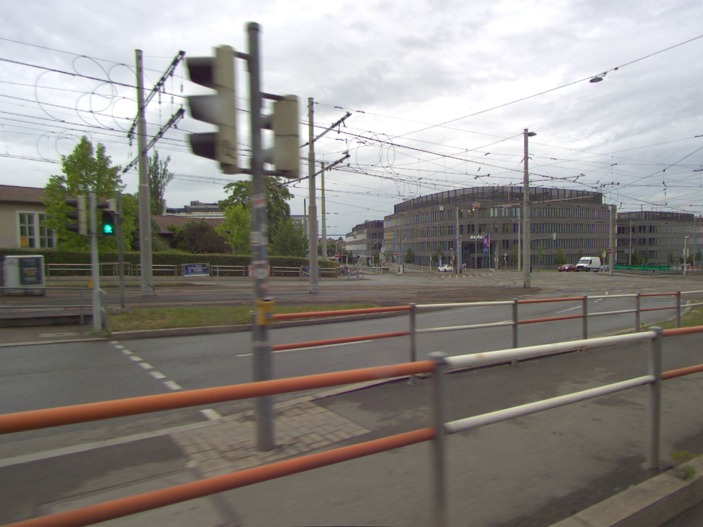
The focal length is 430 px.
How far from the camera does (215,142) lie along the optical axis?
3.07 meters

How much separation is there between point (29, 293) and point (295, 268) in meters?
26.5

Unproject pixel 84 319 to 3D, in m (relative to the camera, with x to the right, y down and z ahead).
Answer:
(-6.74, 1.37, 10.78)

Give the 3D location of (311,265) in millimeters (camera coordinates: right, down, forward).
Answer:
(-1966, 118, 21073)

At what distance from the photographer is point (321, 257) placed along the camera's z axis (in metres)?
43.7

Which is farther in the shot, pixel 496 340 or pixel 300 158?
pixel 496 340

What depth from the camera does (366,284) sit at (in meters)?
26.5

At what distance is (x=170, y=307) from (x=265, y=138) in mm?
9816

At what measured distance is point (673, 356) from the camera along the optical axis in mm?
7459

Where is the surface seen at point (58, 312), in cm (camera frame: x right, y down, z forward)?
(-722, 116, 1053)

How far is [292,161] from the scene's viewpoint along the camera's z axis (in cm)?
347

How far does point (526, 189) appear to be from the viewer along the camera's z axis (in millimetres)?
30211

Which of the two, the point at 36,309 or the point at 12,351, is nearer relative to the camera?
the point at 12,351

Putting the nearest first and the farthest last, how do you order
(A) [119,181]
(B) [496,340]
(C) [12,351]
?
(C) [12,351], (B) [496,340], (A) [119,181]

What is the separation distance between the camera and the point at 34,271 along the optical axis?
51.0ft

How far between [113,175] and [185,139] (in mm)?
36818

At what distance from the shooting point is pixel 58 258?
30.2 metres

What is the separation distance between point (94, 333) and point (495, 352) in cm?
851

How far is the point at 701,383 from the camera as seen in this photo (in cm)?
563

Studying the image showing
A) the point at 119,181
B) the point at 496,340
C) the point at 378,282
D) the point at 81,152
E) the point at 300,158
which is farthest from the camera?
the point at 119,181

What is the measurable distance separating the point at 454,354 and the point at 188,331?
20.6ft

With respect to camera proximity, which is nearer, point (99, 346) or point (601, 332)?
point (99, 346)

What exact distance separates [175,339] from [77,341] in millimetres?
1911
